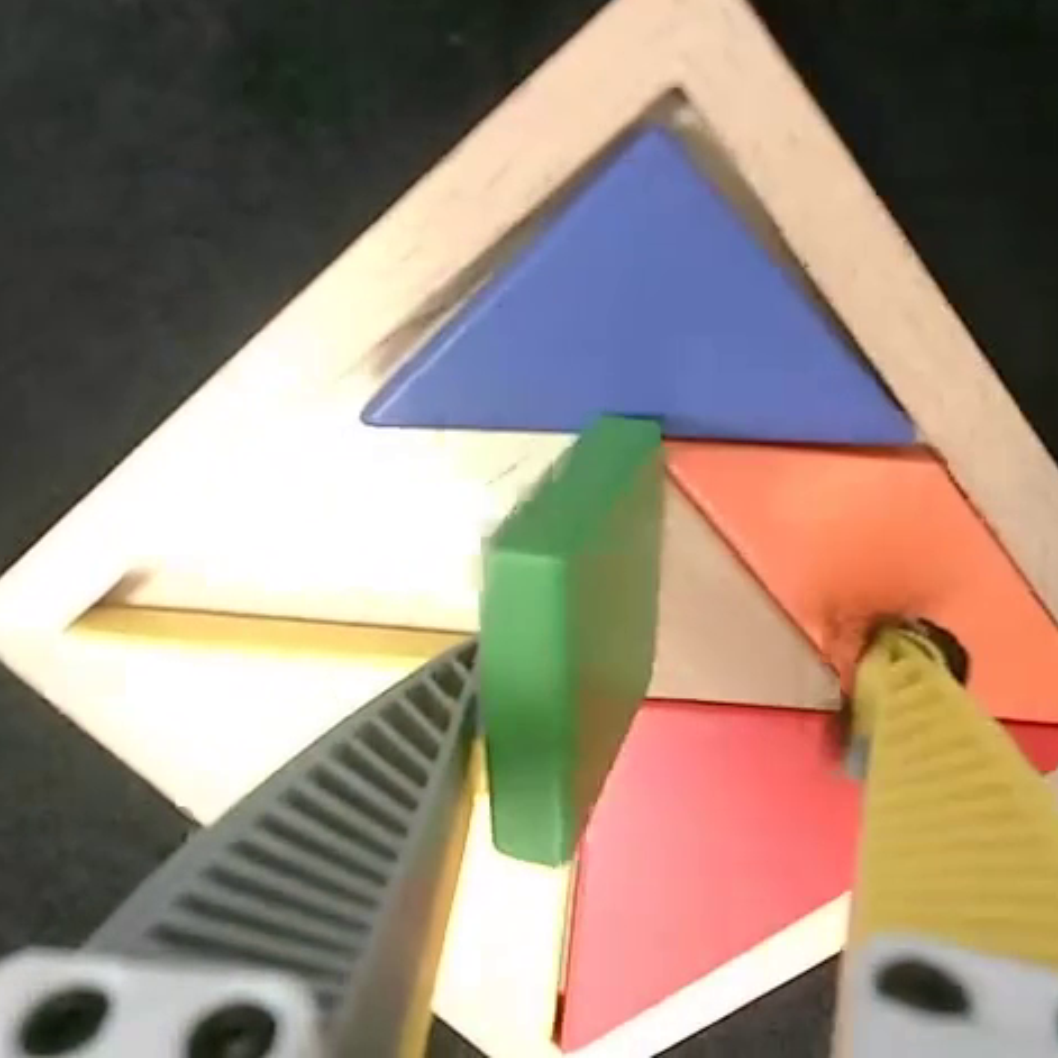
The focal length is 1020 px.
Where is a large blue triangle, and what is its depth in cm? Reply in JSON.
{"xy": [645, 317], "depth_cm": 11.7}
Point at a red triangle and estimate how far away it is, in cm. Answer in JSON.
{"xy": [701, 856], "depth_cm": 14.6}
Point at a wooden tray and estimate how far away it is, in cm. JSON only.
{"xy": [944, 418], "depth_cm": 12.0}
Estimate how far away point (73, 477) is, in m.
0.134
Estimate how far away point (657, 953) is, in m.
0.155
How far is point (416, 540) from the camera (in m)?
0.131
